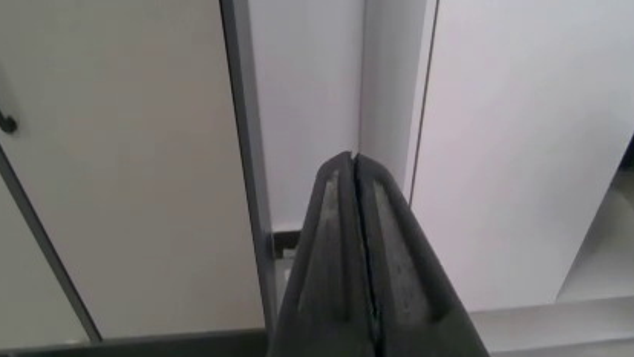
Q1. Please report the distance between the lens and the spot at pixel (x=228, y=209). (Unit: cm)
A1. 55.4cm

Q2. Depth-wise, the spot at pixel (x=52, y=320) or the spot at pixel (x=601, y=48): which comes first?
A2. The spot at pixel (x=601, y=48)

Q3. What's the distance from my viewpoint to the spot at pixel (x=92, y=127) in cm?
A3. 47.2cm

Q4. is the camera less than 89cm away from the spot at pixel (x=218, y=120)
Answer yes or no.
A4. Yes

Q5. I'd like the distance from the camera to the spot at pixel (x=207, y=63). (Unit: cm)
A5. 44.4cm

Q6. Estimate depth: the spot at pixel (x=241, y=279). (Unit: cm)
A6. 63.0cm

